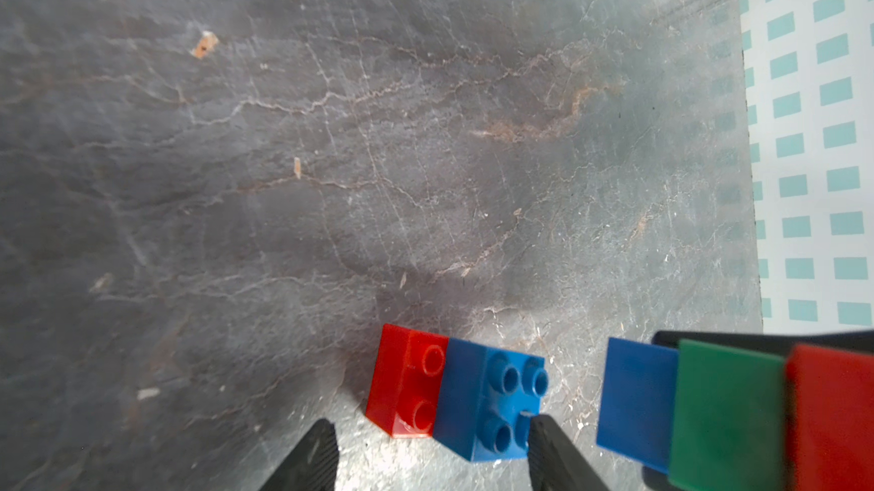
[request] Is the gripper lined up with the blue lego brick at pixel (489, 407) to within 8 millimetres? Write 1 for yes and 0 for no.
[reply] 0
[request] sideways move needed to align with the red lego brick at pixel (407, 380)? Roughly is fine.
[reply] 7 millimetres to the left.
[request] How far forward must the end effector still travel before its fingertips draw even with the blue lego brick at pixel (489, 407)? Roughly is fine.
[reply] ~10 millimetres.
